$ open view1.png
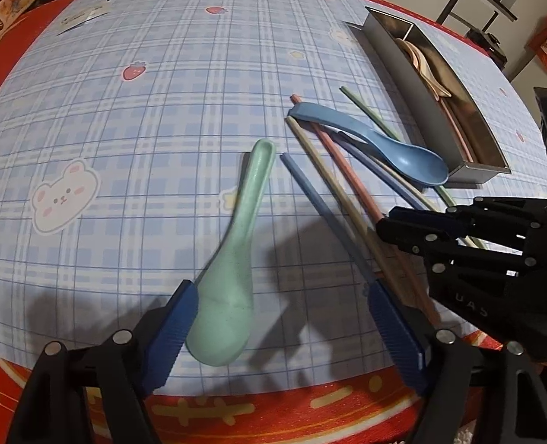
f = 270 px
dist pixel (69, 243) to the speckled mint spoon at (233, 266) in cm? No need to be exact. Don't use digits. Twelve centimetres
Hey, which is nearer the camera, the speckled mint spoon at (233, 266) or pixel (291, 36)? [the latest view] The speckled mint spoon at (233, 266)
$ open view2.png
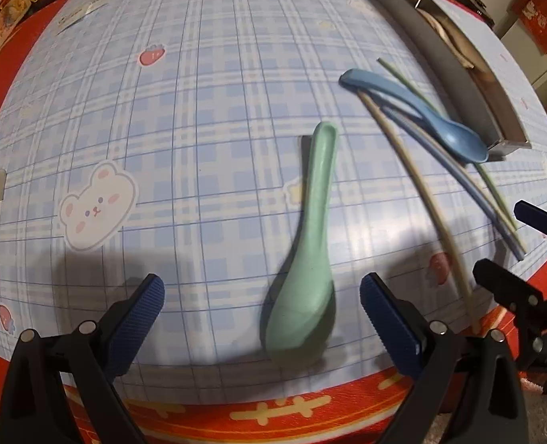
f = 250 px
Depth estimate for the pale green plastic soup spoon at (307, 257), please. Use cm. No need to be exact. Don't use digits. Thirteen centimetres
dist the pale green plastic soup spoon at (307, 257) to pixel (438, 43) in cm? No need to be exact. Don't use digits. Twenty-seven centimetres
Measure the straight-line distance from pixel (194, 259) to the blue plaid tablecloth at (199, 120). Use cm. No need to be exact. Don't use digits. Nine centimetres
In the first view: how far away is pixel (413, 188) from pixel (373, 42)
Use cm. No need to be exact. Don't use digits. Twenty-four centimetres
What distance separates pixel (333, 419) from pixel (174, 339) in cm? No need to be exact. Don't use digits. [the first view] Twelve centimetres
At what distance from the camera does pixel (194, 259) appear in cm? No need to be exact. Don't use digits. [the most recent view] Thirteen centimetres
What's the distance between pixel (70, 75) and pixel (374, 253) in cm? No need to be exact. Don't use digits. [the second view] Thirty-one centimetres
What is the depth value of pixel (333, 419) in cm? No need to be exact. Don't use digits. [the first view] Fourteen centimetres
